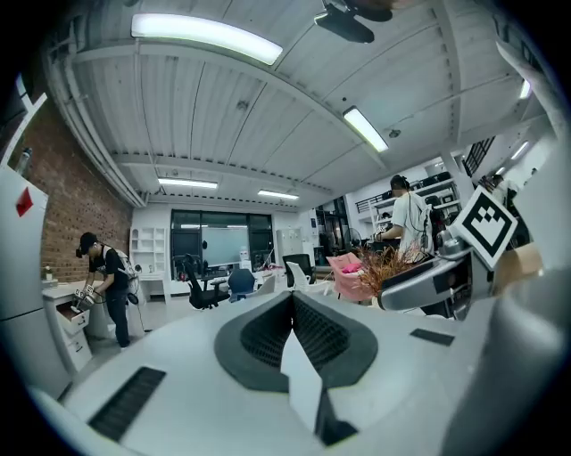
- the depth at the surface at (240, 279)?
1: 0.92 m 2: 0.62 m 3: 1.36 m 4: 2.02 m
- 4
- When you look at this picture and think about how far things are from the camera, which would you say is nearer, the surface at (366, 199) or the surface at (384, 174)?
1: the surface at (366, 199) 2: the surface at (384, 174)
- 2
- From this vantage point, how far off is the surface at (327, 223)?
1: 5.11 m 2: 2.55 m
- 1
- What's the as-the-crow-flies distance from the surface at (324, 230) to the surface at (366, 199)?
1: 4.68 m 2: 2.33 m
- 2
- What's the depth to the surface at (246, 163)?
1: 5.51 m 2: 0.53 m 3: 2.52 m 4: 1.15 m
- 3
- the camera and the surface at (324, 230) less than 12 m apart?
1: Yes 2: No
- 1
